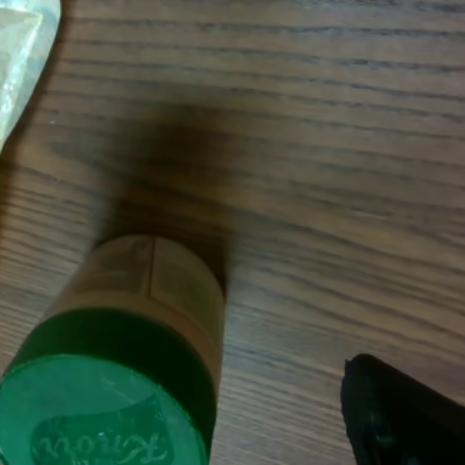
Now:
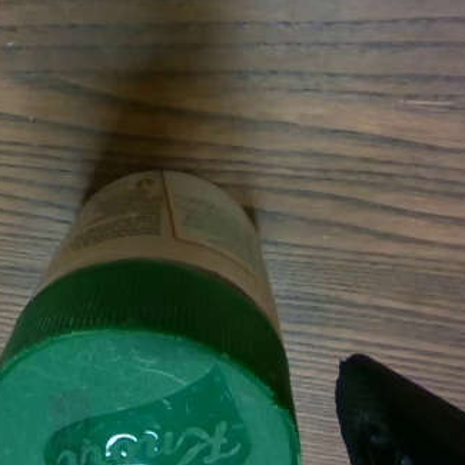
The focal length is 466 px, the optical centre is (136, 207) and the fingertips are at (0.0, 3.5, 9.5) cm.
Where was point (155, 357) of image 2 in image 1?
[114, 380]
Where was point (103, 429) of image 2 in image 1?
[73, 426]
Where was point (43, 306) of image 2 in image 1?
[45, 332]
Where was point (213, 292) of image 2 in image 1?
[166, 341]
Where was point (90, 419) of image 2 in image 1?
[65, 418]
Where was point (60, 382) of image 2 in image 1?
[48, 389]
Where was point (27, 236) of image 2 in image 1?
[43, 268]
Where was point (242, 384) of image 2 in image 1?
[170, 408]
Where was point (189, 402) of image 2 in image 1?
[134, 416]
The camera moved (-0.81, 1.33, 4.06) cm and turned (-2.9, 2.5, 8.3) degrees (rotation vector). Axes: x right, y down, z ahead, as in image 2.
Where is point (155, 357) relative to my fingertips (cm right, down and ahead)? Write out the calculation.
Match in image 1: (114, 380)
Lens distortion: small
Without the rotation = (114, 380) rotated by (2.9, -2.5, -8.3) degrees = (117, 357)
Parallax in x = 117 − 155 = -38 px
Pixels from centre = 117 − 136 = -19 px
Depth = (focal length × move right − pixels from centre × move ahead) ÷ parallax = (466 × (-0.81) − (-19) × 4.06) ÷ (-38) = (-377.46 − (-77.14)) ÷ (-38) = -300.32 ÷ (-38) = 7.9 cm
Right of the camera = (x − centre x) × depth ÷ focal length = (155 − 136) × 7.9 ÷ 466 = 0.3 cm
Down from the camera = (y − centre y) × depth ÷ focal length = (357 − 207) × 7.9 ÷ 466 = 2.5 cm
From the fingertips = (right, down, depth) − fingertips = (0.3, 2.5, 7.9) − (0.0, 3.5, 9.5) = (0.3, -1.0, -1.6) cm
Between the fingers? maybe
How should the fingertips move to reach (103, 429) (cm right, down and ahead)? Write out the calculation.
Match in image 1: (73, 426)
Lens distortion: small
Without the rotation = (73, 426) rotated by (2.9, -2.5, -8.3) degrees = (84, 407)
Parallax in y = 407 − 429 = -22 px
Pixels from centre = 407 − 207 = 200 px
Depth = (focal length × move down − pixels from centre × move ahead) ÷ parallax = (466 × 1.33 − 200 × 4.06) ÷ (-22) = (619.78 − 812) ÷ (-22) = -192.22 ÷ (-22) = 8.7 cm
Right of the camera = (x − centre x) × depth ÷ focal length = (103 − 136) × 8.7 ÷ 466 = -0.6 cm
Down from the camera = (y − centre y) × depth ÷ focal length = (429 − 207) × 8.7 ÷ 466 = 4.1 cm
From the fingertips = (right, down, depth) − fingertips = (-0.6, 4.1, 8.7) − (0.0, 3.5, 9.5) = (-0.6, 0.6, -0.8) cm
Between the fingers? yes
